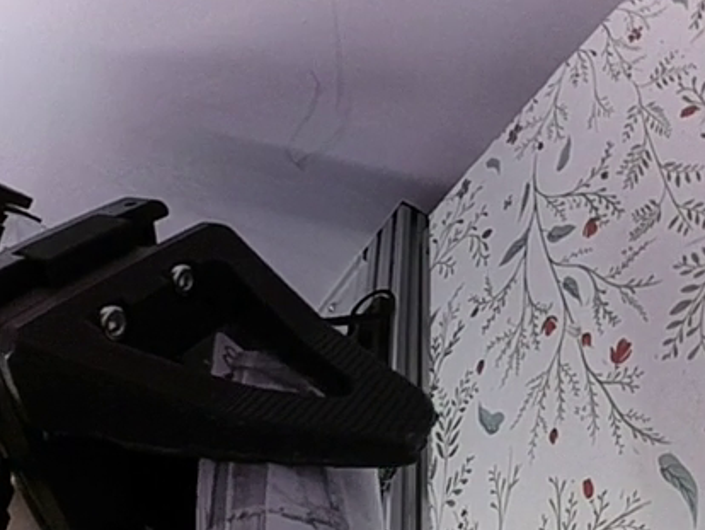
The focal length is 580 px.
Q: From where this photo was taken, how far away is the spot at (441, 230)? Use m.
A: 0.463m
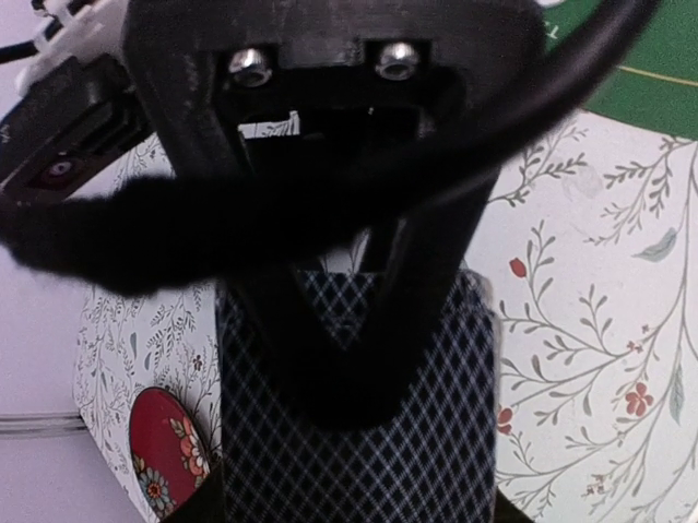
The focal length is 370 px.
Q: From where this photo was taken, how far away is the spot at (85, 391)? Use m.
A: 0.461m
